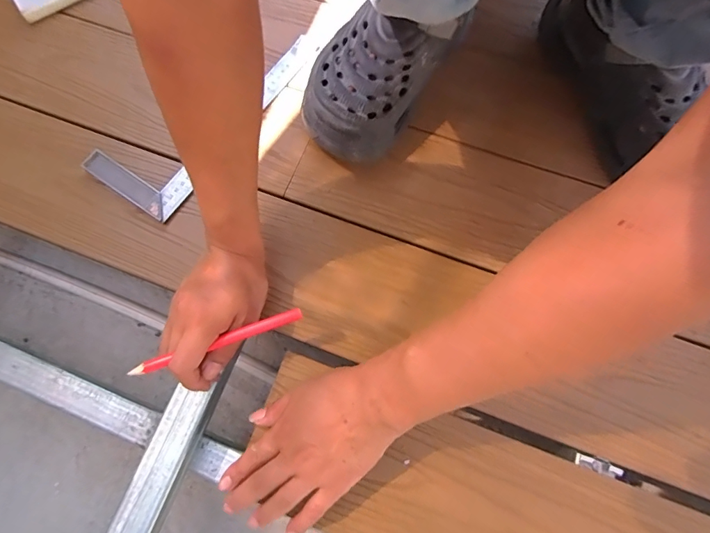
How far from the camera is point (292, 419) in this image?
1.224 feet

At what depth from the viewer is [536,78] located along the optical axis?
0.560 m

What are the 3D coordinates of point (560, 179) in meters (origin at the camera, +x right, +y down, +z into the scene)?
(0.221, -0.094, 0.488)

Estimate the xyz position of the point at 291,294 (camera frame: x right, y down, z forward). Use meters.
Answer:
(-0.067, 0.030, 0.454)

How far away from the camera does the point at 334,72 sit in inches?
18.68

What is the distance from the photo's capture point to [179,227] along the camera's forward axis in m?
0.475

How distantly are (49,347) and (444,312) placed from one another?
0.517 meters

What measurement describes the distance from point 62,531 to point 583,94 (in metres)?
0.799

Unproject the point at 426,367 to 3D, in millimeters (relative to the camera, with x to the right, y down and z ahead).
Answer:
(49, 69, 304)

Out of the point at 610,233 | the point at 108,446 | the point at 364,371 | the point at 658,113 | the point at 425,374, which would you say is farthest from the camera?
the point at 108,446

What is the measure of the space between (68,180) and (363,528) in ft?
1.576

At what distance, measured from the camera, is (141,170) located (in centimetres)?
48.7

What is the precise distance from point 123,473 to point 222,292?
1.019 ft

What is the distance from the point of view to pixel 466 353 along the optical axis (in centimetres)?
28.4

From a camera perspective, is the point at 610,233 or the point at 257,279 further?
the point at 257,279

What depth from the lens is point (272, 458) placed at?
37.8 cm

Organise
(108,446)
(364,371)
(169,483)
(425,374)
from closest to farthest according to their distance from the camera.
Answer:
(425,374) < (364,371) < (169,483) < (108,446)

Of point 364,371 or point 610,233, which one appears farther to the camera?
point 364,371

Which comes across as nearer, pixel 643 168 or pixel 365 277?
pixel 643 168

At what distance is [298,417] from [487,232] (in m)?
0.281

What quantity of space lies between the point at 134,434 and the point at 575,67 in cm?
65.4

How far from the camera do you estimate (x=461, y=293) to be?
0.471 meters

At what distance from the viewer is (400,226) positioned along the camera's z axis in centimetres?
49.2
